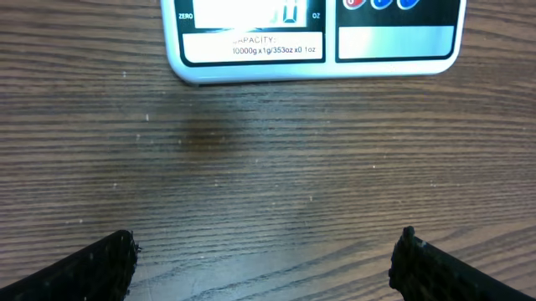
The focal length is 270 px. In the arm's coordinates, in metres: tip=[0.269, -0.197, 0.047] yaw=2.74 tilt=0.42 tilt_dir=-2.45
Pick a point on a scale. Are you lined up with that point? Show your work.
Scale: at (239, 40)
Where the gripper would land: (246, 203)
Error right in the picture: about -0.007 m
Error up in the picture: about 0.082 m
Picture right, in the arm's axes = (cos(yaw), sin(yaw)) = (cos(2.74), sin(2.74)) = (-0.920, 0.391)
Picture up, in the arm's axes = (-sin(yaw), cos(yaw)) = (-0.391, -0.920)
Move = error right * picture right + error up * picture up = -0.007 * (-0.920, 0.391) + 0.082 * (-0.391, -0.920) = (-0.026, -0.078) m
Target = tip + move = (0.269, -0.197) + (-0.026, -0.078) = (0.243, -0.275) m
Length of the move = sqrt((-0.026)^2 + (-0.078)^2) = 0.082 m
Lined up (within 0.02 m)? 0.082 >= 0.02, so no
